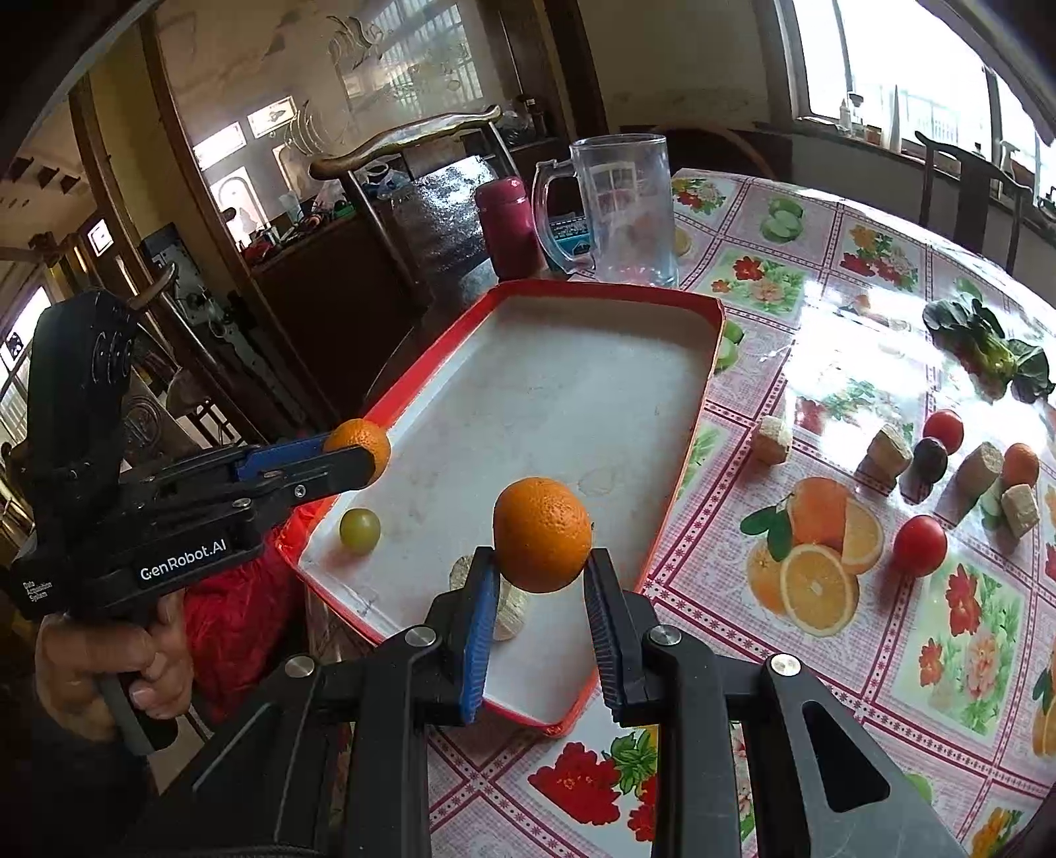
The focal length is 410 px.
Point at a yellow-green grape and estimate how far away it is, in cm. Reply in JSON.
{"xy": [361, 528], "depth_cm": 21.4}
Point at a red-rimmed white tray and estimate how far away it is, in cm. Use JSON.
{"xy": [581, 385], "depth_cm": 28.0}
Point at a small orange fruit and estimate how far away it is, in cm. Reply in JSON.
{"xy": [540, 525], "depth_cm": 10.9}
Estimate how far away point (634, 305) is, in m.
0.312
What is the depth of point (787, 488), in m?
0.194
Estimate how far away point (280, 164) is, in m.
2.976
